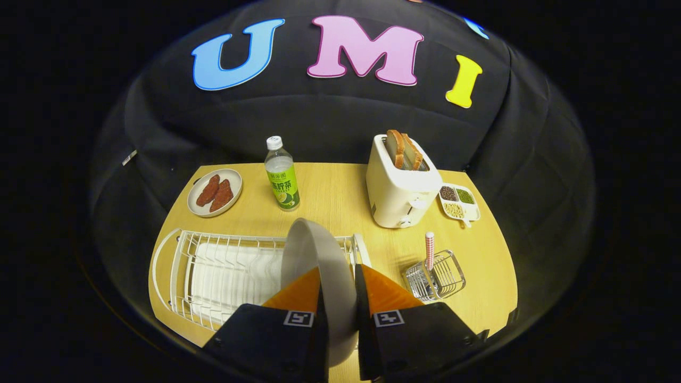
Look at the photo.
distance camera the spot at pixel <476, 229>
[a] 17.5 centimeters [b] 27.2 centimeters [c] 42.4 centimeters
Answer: c
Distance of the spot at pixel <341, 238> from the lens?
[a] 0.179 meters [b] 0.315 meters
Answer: b
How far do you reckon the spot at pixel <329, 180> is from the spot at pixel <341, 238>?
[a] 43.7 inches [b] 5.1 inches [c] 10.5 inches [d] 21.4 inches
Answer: c
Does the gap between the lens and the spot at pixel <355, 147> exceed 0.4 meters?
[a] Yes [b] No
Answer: a
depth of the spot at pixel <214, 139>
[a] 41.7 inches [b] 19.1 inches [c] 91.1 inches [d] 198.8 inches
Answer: b
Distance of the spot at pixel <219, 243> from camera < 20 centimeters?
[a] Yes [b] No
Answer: b
